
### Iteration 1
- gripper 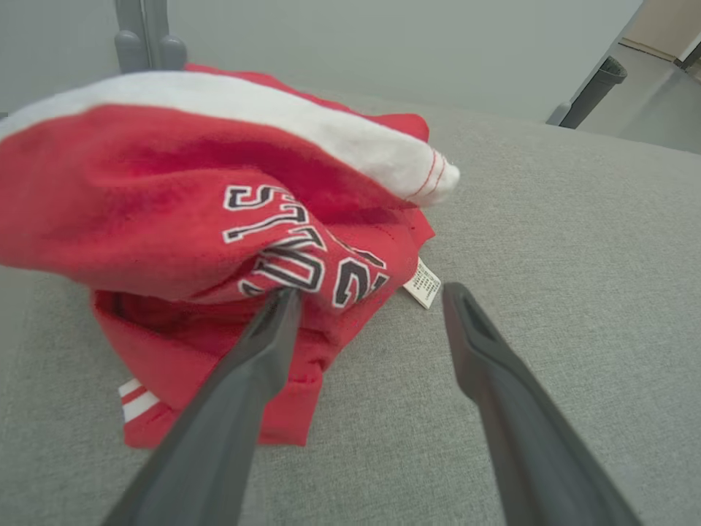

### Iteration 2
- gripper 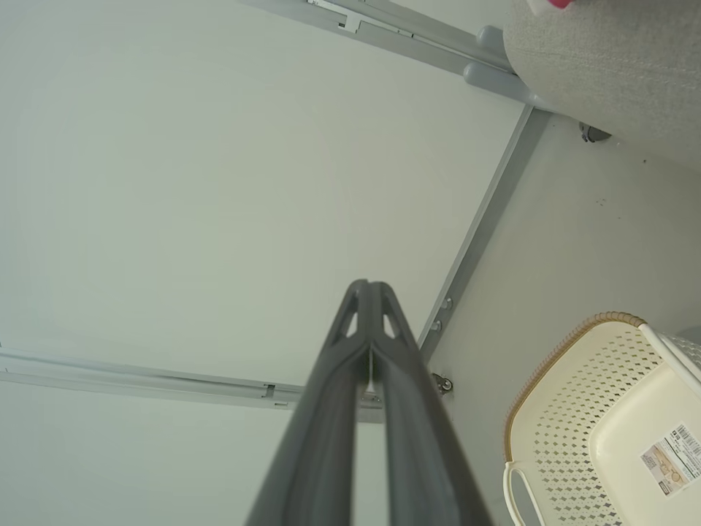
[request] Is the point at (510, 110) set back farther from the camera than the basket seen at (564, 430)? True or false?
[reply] True
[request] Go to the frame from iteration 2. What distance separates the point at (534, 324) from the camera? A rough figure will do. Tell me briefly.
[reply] The point at (534, 324) sits about 0.71 meters away.
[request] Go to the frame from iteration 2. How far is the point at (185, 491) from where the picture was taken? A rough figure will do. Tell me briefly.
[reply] The depth is 0.76 meters.
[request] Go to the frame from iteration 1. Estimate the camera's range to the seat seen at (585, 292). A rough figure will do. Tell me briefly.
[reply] I'd say 0.28 meters.
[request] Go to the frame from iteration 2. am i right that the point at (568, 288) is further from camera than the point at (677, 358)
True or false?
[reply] True
